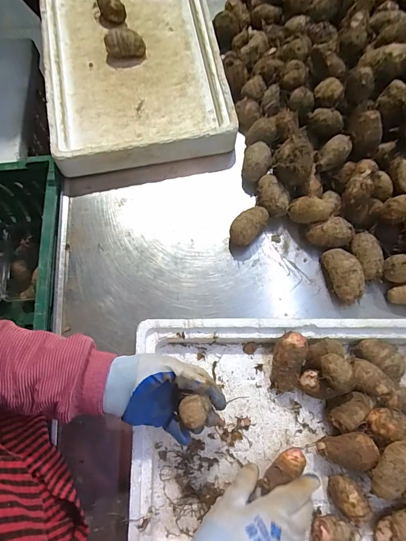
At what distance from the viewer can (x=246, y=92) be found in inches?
25.33

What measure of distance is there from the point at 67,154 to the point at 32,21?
2051mm

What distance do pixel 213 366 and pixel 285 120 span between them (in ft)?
1.299

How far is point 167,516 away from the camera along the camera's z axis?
38.7cm

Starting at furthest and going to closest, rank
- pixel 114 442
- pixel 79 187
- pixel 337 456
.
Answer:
1. pixel 79 187
2. pixel 114 442
3. pixel 337 456

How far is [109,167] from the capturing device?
23.91 inches

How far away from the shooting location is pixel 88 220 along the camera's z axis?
0.581 meters

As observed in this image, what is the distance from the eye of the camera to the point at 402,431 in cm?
39.2

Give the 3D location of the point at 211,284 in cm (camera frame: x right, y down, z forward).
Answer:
(1.2, 2.7, 53.4)

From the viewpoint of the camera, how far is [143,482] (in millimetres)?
380

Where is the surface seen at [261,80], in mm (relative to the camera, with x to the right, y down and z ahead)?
(97, -316, 657)

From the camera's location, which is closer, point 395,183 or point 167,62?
point 395,183

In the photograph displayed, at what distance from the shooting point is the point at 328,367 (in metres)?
0.405

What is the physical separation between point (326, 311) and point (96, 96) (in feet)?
1.799

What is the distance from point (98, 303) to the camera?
1.707 feet

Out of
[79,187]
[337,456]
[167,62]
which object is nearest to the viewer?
[337,456]

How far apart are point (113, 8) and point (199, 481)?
83.0 centimetres

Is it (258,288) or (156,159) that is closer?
(258,288)

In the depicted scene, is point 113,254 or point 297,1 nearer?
point 113,254

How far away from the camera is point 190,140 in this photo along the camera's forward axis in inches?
23.44

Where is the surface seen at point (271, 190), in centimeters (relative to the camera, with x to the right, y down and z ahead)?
(10.2, -11.4, 55.8)

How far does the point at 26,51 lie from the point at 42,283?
81.8 centimetres

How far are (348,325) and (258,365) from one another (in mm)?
128
